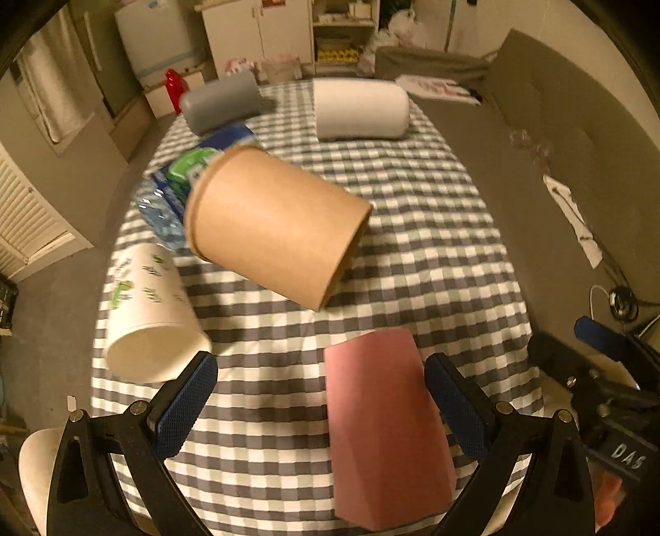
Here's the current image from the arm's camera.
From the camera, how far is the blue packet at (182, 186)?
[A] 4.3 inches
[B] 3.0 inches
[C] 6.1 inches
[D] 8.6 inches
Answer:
[C]
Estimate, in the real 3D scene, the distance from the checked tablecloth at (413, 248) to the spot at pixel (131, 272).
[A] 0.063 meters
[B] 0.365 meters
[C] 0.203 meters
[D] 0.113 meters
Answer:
[C]
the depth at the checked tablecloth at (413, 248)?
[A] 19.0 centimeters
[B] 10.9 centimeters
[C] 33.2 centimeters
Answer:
[A]
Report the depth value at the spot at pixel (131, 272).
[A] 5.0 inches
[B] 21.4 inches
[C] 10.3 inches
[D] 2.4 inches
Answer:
[A]
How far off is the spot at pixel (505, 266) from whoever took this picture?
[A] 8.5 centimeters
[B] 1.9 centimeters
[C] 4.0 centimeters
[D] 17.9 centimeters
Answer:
[D]
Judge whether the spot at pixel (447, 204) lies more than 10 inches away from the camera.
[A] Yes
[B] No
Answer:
[B]
